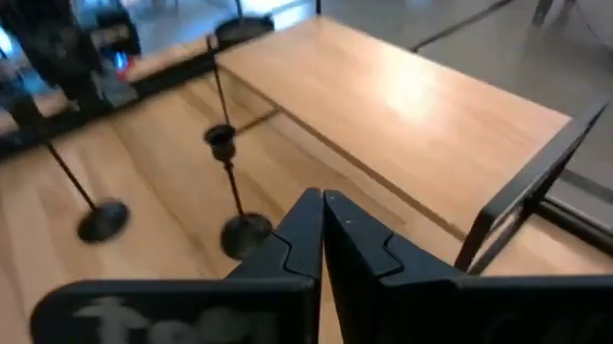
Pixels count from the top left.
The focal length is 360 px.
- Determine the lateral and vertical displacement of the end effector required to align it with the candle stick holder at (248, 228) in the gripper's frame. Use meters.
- left: 0.069 meters and down: 0.188 meters
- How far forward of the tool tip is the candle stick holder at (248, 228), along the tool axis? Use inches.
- about 10.9 inches
